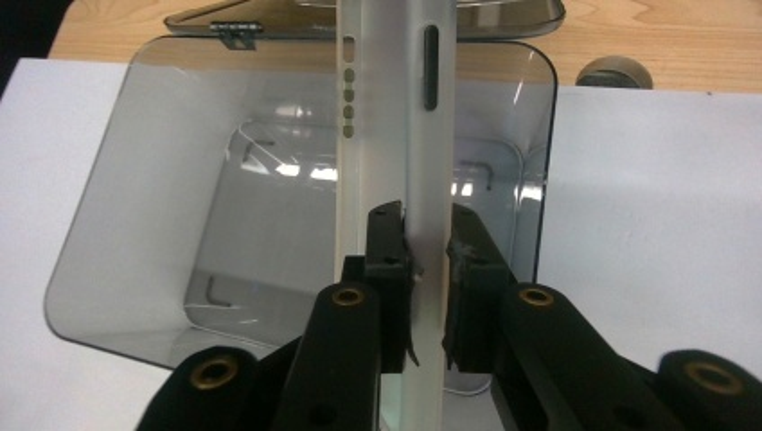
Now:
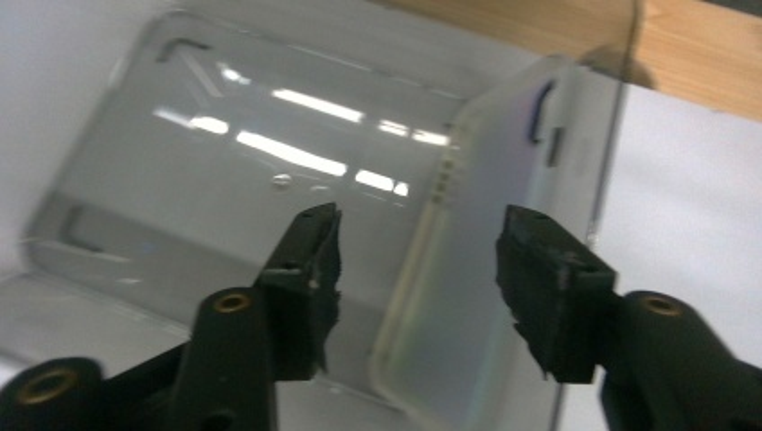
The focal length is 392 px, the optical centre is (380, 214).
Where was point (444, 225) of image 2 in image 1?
hidden
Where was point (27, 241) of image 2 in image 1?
[185, 307]
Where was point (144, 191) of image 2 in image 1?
[250, 258]
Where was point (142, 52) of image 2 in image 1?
[231, 158]
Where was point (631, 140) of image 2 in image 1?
[627, 140]
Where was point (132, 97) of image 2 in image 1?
[230, 192]
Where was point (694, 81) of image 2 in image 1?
[691, 65]
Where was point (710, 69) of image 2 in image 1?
[707, 48]
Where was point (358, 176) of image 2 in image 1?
hidden
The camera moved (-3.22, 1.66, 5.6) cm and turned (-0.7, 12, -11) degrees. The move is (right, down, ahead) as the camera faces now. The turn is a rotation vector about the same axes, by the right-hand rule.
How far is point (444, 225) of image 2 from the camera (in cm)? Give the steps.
Same point in image 1: hidden, so can't triangulate
Depth by eye ≈ 20.3 cm
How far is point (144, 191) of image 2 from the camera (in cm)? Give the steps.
Same point in image 1: (250, 258)
Lens distortion: small
Without the rotation = (250, 258) rotated by (0.7, -12, 11) degrees = (145, 221)
Disparity in y = 221 − 191 = 30 px
Pixels from centre = 221 − 214 = 7 px
Depth = (focal length × move down − pixels from centre × move ahead) / disparity = (392 × 1.66 − 7 × 5.6) / 30 = (650.72 − 39.2) / 30 = 611.52 / 30 = 20.4 cm
